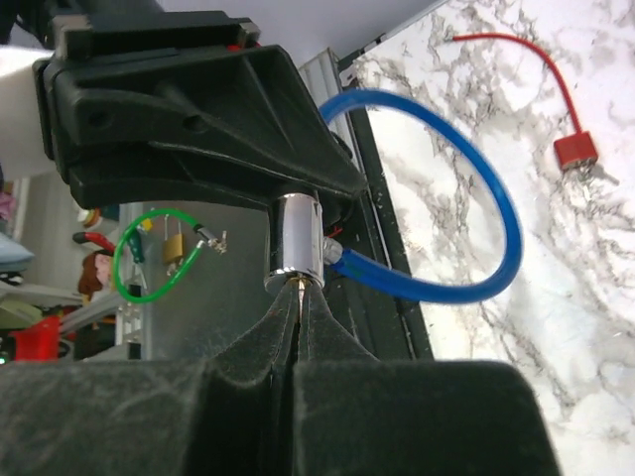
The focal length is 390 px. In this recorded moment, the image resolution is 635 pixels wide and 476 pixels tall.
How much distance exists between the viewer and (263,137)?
0.550ft

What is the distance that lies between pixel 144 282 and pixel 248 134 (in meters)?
0.694

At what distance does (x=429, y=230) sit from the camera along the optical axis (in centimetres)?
48.0

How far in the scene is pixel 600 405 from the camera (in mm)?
349

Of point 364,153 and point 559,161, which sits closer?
point 559,161

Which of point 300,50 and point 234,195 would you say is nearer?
point 234,195

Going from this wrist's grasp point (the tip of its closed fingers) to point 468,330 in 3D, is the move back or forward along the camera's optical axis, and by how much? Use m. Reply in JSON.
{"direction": "forward", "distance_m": 0.277}

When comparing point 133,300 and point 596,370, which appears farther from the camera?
point 133,300

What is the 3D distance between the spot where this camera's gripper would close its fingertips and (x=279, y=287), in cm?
1.0

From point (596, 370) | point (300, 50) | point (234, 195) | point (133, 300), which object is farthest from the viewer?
point (133, 300)

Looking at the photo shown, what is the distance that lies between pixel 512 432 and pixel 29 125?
0.181m

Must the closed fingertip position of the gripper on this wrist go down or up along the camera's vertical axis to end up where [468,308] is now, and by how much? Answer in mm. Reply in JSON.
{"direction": "down", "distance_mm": 57}

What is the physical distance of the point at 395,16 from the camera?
61.4 cm

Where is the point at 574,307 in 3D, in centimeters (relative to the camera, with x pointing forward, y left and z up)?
(37.8, -25.0, -6.7)

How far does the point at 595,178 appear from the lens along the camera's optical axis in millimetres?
396

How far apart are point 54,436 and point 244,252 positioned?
0.621 m

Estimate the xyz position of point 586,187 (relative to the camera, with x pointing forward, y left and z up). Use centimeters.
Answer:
(39.9, -27.6, 5.4)

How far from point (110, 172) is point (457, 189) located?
40.4cm

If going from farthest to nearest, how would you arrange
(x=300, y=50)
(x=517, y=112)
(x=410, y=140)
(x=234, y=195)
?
(x=300, y=50) → (x=410, y=140) → (x=517, y=112) → (x=234, y=195)

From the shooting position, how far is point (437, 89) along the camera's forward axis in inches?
20.69

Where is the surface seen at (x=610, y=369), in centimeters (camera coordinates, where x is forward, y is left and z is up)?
(35.1, -26.5, -11.8)

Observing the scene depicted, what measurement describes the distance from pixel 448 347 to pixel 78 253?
8.033 ft

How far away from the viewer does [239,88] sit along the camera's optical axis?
176mm

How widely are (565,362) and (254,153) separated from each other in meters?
0.369

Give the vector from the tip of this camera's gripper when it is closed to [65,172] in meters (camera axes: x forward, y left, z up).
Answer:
(0.009, 0.098, 0.048)

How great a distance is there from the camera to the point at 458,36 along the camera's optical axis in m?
0.528

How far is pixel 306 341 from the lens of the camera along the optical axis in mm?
89
